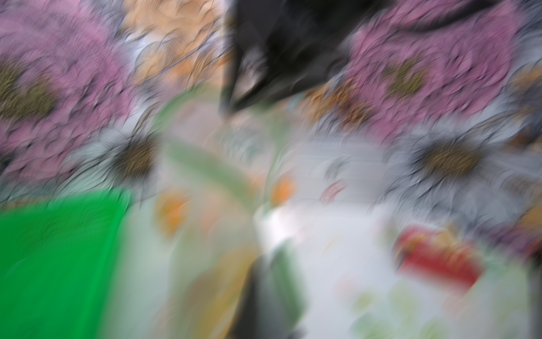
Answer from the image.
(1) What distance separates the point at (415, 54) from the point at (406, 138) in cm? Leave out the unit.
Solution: 20.2
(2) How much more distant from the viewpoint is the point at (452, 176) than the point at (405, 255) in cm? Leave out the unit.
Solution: 12.5
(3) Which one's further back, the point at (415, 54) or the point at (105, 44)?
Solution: point at (415, 54)
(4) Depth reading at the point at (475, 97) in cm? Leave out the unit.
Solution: 42.1
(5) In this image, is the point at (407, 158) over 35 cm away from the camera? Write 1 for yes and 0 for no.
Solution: 1
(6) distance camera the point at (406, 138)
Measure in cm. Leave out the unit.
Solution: 54.1
